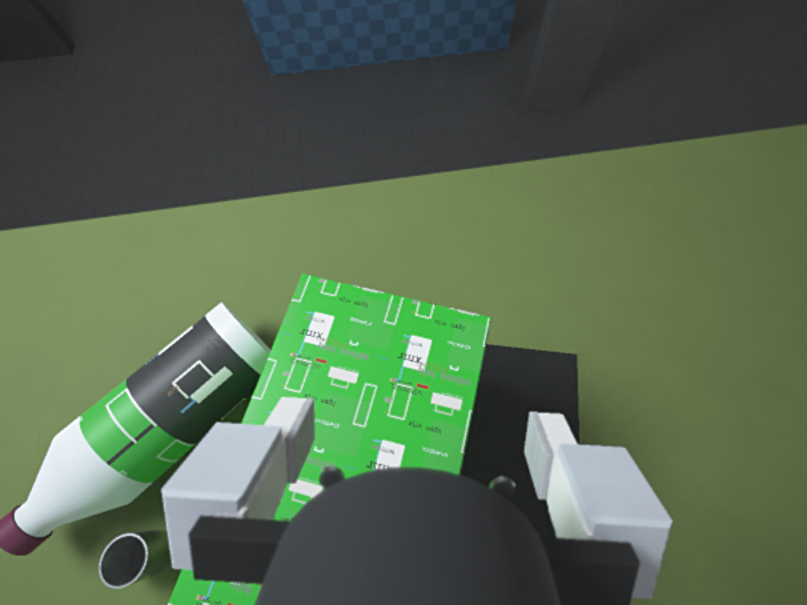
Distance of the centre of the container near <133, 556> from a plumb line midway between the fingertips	20.8 cm
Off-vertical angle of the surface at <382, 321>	90°
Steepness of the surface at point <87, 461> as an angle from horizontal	16°
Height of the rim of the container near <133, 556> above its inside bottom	3.0 cm
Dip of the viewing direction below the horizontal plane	68°
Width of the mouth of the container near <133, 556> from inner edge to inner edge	2.9 cm
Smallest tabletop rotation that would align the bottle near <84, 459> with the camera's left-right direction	45°
